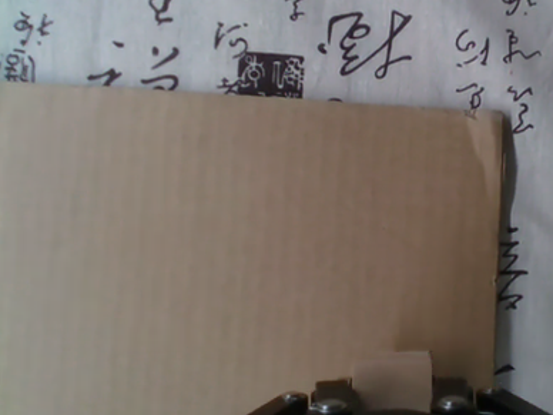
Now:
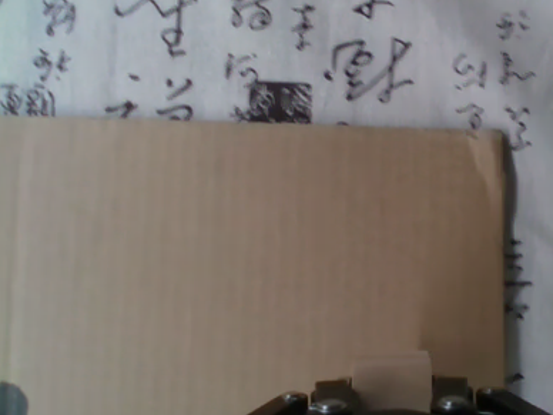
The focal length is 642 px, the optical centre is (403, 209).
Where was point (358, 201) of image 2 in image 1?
[349, 182]
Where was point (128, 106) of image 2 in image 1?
[112, 74]
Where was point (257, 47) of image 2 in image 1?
[248, 16]
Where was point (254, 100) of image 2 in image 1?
[243, 72]
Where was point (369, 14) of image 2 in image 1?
out of view
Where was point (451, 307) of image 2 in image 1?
[442, 295]
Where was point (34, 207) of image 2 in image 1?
[13, 177]
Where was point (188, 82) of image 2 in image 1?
[175, 50]
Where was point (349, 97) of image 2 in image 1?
[344, 72]
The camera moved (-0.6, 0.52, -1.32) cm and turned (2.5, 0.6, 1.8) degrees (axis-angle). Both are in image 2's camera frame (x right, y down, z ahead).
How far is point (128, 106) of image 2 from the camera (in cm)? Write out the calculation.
In image 1: (112, 74)
Lens distortion: small
Corrected for the turn = (112, 74) rotated by (-2.5, -0.6, -1.8) degrees = (103, 112)
Shift in x = 103 - 128 = -25 px
Pixels from centre = 103 - 403 = -300 px
Depth = (focal length * move right - pixels from centre * move ahead) / shift = (642 * (-0.6) - (-300) * (-1.32)) / (-25) = (-385.2 - 396) / (-25) = -781.2 / (-25) = 31.2 cm
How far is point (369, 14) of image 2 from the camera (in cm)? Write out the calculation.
In image 1: out of view, so can't triangulate
Estimated depth: about 31.5 cm
